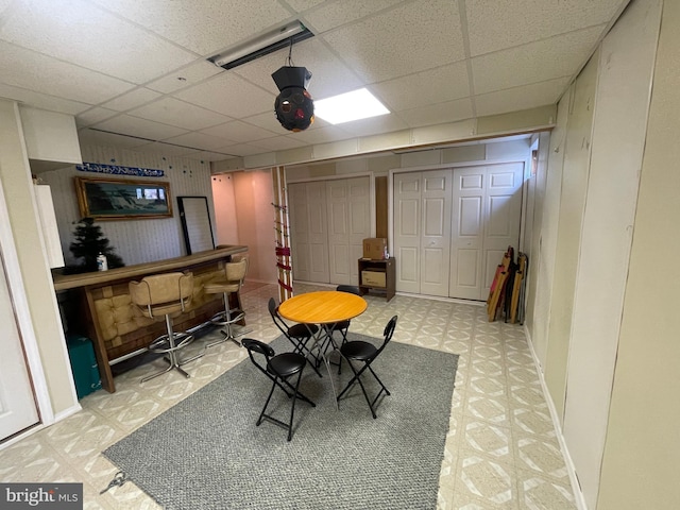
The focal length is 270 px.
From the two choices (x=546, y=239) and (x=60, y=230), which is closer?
(x=546, y=239)

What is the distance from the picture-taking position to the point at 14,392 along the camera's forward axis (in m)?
2.10

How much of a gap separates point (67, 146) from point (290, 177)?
12.6 ft

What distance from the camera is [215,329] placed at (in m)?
3.91

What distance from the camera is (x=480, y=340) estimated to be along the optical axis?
10.9 feet

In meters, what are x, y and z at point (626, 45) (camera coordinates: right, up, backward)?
(1.37, 1.00, -1.27)

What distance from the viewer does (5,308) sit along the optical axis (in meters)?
2.04

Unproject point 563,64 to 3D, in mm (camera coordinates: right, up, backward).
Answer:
(1535, 1309, -1831)

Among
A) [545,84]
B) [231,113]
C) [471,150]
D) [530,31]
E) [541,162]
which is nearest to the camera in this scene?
[530,31]

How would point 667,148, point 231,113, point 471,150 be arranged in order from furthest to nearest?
1. point 471,150
2. point 231,113
3. point 667,148

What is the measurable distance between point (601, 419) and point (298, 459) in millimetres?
1731

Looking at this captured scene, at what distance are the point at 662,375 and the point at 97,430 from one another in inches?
134

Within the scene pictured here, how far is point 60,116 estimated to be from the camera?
2350 millimetres

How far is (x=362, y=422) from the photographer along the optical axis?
2.10 meters

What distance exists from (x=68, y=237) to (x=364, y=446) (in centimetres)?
412

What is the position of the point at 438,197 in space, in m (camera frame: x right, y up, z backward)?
(1.70, 1.00, -4.61)

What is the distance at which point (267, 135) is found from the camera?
11.2 ft

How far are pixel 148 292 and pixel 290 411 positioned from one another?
5.83 feet

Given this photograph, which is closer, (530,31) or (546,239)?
(530,31)

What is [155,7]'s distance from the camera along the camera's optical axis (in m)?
1.22

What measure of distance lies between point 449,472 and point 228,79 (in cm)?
304

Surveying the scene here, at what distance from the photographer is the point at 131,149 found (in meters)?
3.83

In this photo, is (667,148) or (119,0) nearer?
(667,148)
